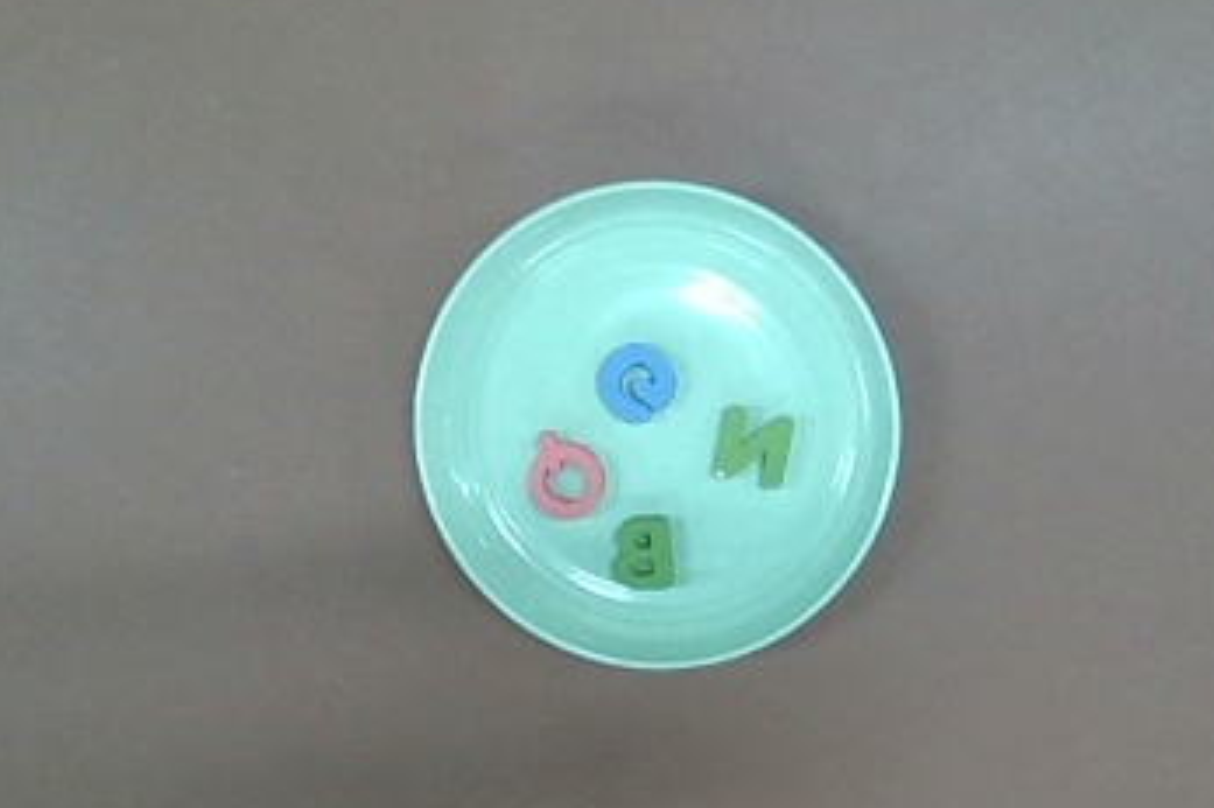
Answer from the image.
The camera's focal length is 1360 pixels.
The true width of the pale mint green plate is 7.7 inches.
